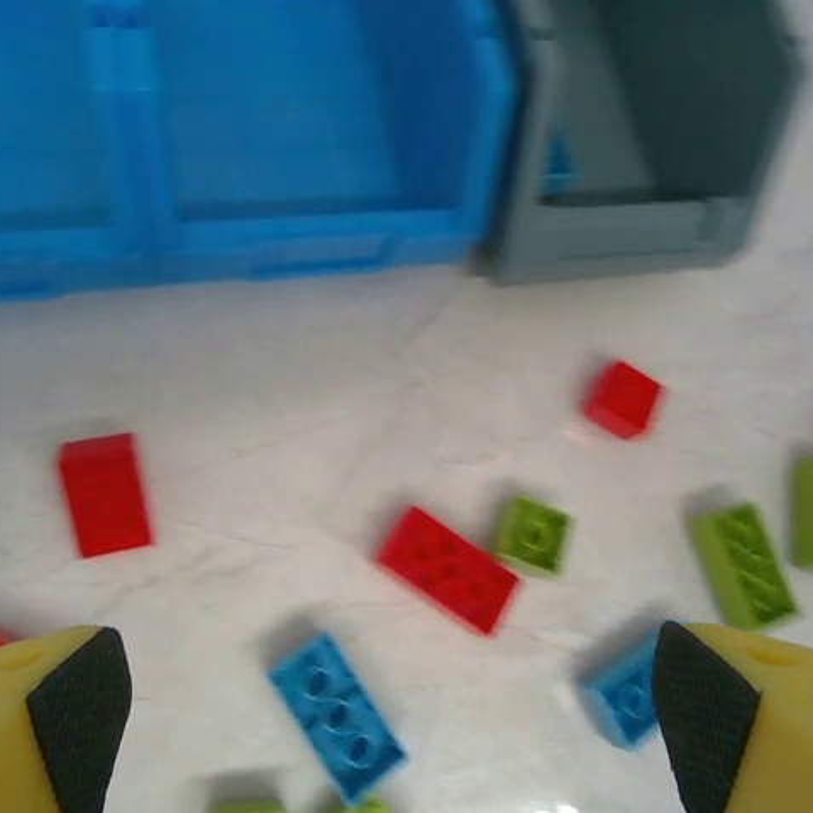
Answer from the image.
Input: In the real world, how wide is the red lego at (425, 554) in m? A rough figure will do. Just the number.
Output: 0.03
Input: In the real world, how wide is the green brick at (742, 568) in m? A rough figure will do. Just the number.
Output: 0.04
Input: What's the biggest dimension of the green brick at (742, 568) in m? A rough figure will do. Just the number.
Output: 0.06
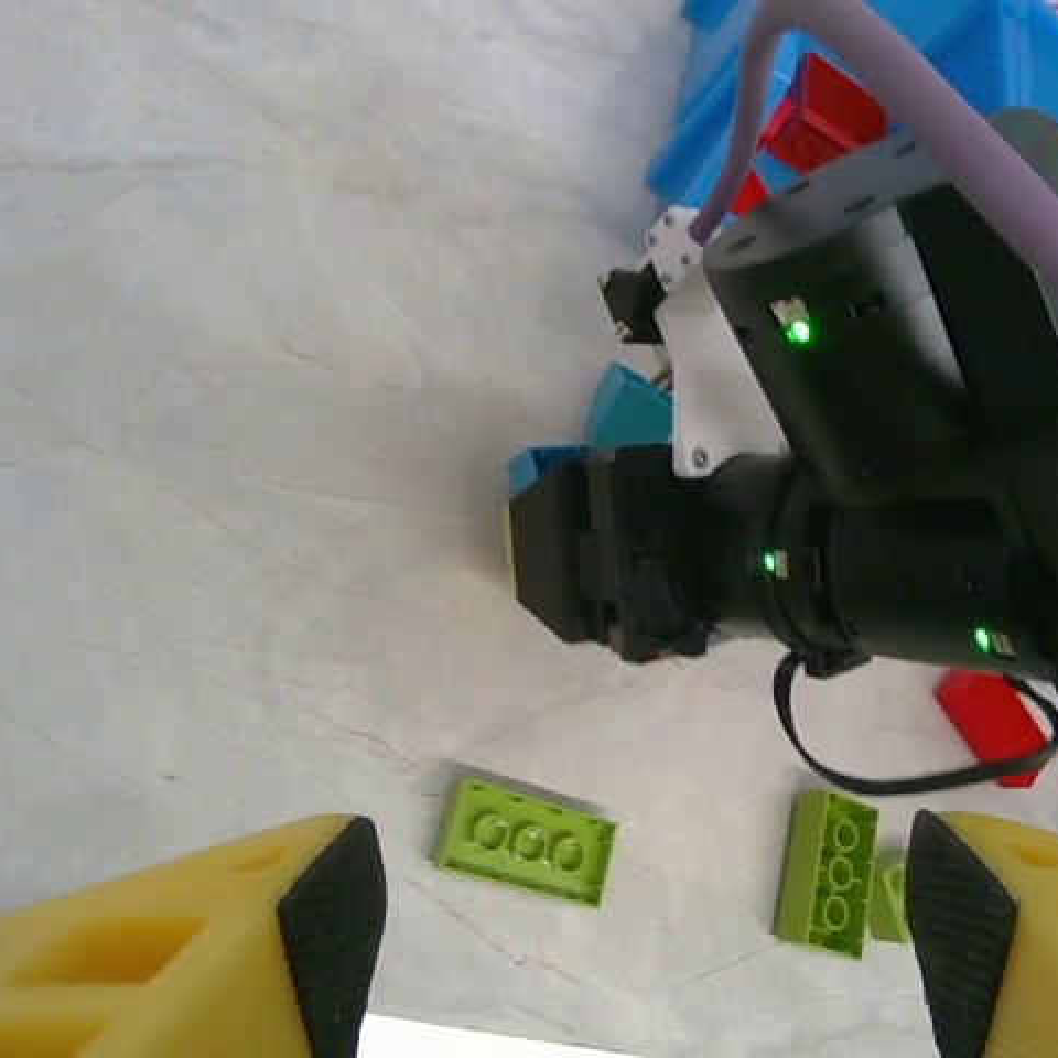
Input: In the real world, how wide is the long green lego at (510, 838) in m? A rough figure will do. Just the number.
Output: 0.03
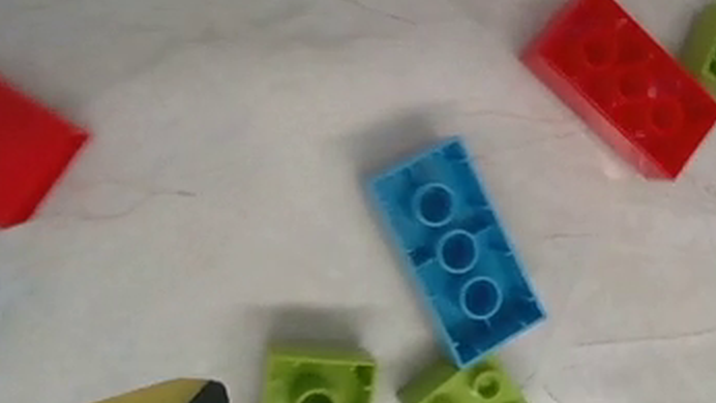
Input: In the real world, how wide is the blue brick at (433, 203) in m? A rough figure will do. Just the number.
Output: 0.03
